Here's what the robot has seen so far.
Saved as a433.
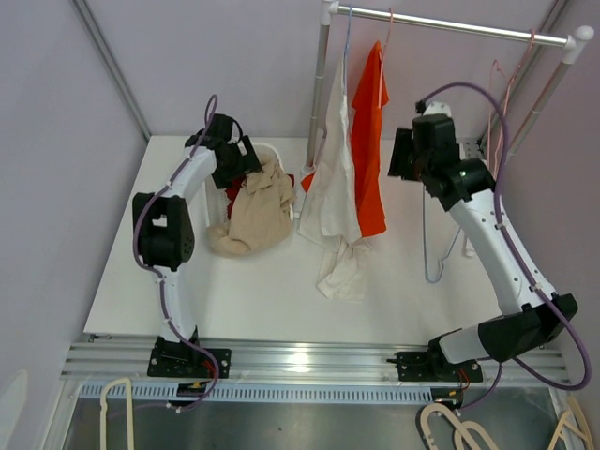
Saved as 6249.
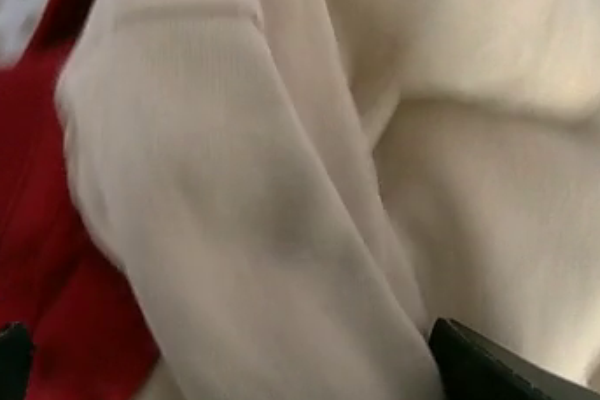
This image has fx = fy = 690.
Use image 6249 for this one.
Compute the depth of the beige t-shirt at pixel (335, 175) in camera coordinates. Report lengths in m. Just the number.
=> 0.126
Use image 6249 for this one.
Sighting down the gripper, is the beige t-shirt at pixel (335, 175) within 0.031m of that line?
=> no
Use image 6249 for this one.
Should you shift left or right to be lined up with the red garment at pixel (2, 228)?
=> left
